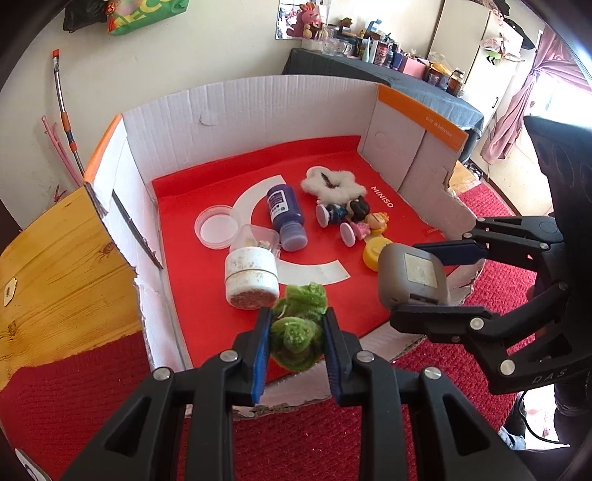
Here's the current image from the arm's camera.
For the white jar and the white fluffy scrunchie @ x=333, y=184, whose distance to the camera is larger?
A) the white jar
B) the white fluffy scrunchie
B)
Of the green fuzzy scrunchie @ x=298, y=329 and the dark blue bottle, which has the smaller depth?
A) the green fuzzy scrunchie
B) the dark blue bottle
A)
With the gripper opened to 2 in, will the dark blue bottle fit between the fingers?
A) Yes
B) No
A)
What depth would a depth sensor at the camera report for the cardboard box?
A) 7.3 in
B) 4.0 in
A)
